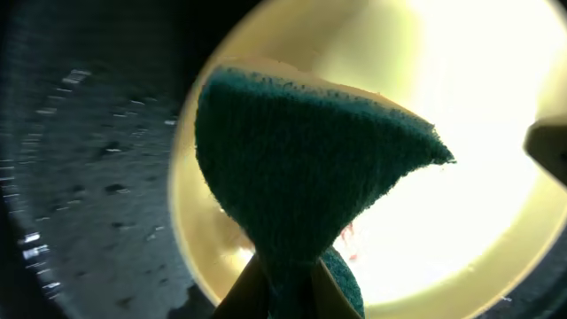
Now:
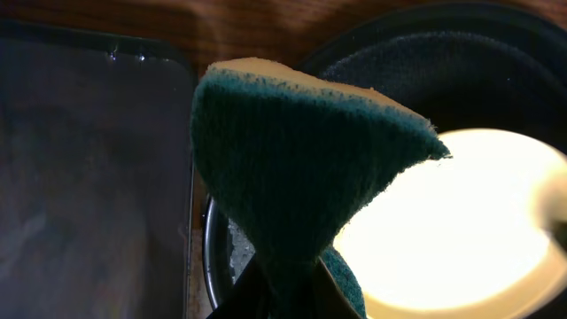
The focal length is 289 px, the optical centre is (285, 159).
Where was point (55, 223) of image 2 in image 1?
out of view
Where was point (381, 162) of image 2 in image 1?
on the gripper
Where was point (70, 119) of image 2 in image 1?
out of view
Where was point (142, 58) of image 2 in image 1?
out of view
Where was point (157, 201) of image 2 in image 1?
out of view
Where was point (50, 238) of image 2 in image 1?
out of view
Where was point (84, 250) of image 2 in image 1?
out of view
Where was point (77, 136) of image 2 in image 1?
out of view
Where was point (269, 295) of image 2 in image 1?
on the gripper
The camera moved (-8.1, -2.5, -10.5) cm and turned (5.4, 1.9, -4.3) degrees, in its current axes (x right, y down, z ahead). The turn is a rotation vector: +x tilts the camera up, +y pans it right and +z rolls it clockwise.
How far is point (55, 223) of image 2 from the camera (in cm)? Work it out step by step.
Same point in image 1: out of view, so can't triangulate
Estimated depth ≈ 20.6 cm
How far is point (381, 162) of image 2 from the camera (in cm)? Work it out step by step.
Same point in image 1: it moves with the camera, so can't triangulate
Estimated depth ≈ 7.2 cm
